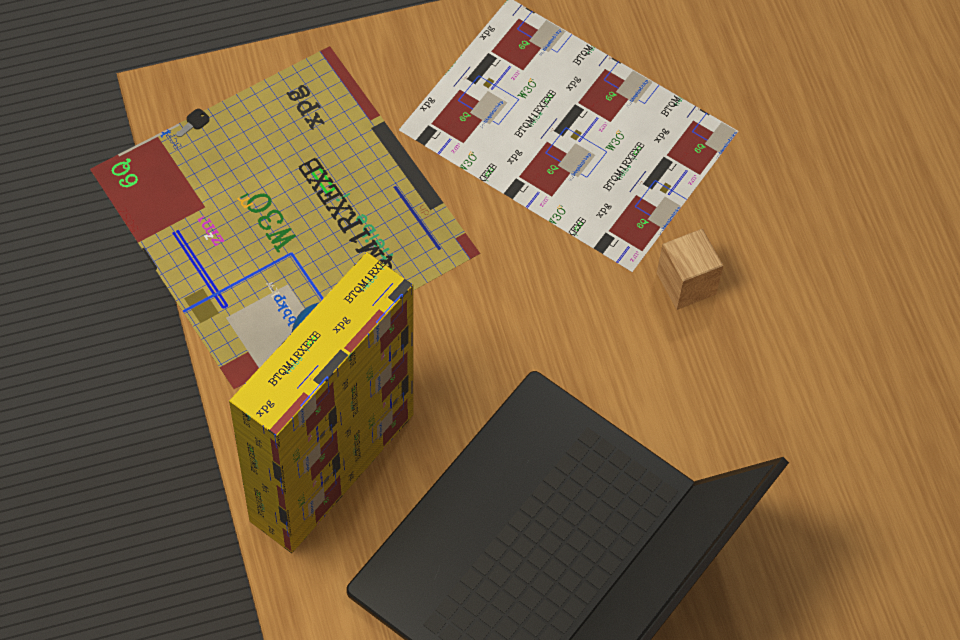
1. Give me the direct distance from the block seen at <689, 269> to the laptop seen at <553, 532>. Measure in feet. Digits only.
1.0
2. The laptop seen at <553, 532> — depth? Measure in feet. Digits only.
7.3
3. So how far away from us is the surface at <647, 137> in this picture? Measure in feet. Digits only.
8.0
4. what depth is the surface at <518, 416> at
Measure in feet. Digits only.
7.5
